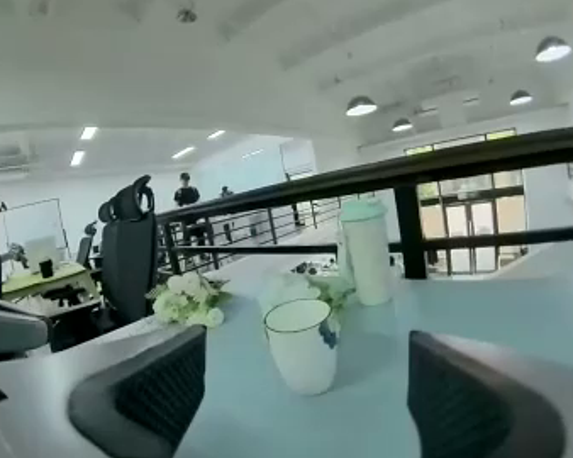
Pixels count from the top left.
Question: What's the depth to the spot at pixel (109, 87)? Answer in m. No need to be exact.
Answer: Approximately 2.4 m.

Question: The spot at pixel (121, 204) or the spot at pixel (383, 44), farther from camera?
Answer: The spot at pixel (383, 44) sits farther back.

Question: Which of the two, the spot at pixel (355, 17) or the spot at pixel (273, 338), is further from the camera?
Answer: Farther: the spot at pixel (355, 17)

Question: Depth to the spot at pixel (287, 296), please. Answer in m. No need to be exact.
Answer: The spot at pixel (287, 296) sits about 0.4 m away.

